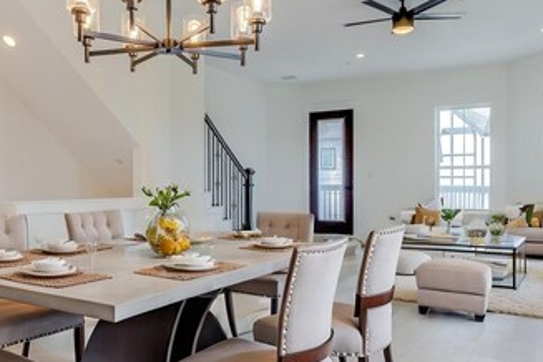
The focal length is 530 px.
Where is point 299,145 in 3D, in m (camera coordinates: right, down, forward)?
(0.49, -0.66, 10.07)

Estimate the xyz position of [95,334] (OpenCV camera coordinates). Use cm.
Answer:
(-73, 63, 213)

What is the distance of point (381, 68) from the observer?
8938mm

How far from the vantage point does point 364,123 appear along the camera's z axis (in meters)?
9.65

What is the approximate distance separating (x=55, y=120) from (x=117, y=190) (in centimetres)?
103

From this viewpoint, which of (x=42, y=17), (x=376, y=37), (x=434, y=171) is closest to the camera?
(x=42, y=17)

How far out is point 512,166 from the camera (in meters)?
8.61

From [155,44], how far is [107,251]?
1075mm

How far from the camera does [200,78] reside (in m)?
6.31

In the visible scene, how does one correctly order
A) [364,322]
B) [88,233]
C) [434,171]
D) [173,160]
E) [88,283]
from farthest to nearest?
[434,171] > [173,160] > [88,233] > [364,322] > [88,283]

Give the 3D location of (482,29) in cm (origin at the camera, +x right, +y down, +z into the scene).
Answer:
(247, -181, 667)

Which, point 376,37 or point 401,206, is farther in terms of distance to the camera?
point 401,206

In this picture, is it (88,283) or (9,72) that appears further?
(9,72)

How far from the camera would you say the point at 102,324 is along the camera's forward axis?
2167mm

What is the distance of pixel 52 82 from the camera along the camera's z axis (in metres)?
4.84

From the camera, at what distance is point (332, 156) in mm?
9985

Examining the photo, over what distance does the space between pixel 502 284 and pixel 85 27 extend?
4893 mm

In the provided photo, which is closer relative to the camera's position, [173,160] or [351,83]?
[173,160]

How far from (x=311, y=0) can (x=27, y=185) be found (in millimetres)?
3463

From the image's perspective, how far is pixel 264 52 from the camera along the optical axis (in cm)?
745

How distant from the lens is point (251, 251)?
8.75ft

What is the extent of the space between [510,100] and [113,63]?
20.8 feet

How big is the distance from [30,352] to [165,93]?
3.11 meters
